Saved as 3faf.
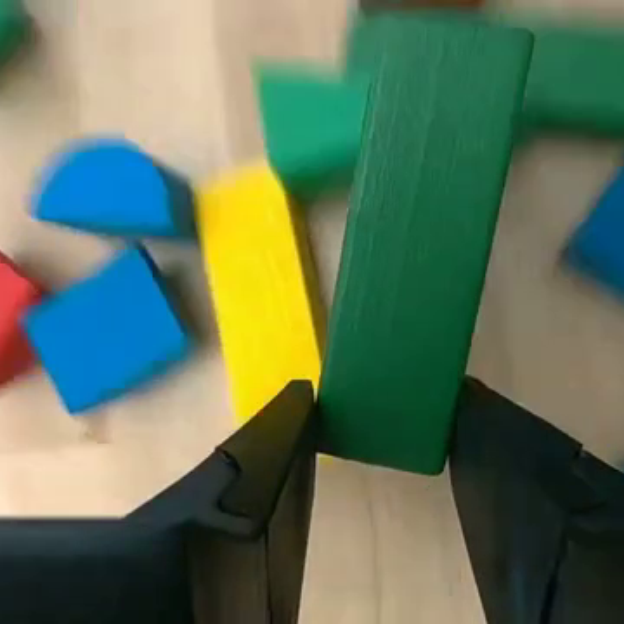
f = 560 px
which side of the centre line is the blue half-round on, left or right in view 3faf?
Left.
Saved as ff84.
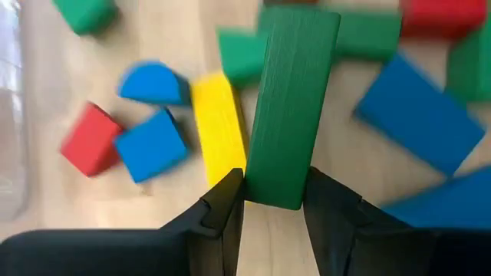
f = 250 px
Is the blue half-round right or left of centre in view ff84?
Left.
